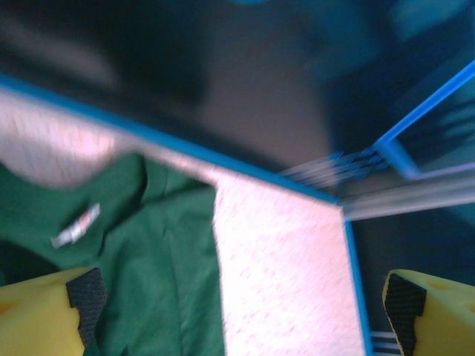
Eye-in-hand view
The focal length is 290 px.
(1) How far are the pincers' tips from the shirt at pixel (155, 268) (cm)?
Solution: 15.5 centimeters
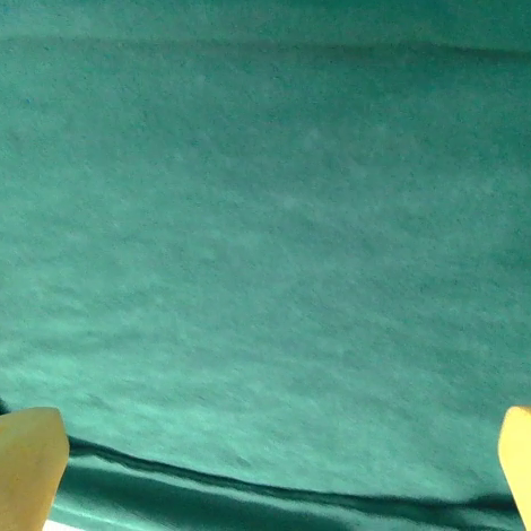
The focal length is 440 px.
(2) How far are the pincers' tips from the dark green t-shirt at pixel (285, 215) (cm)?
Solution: 6.1 centimeters
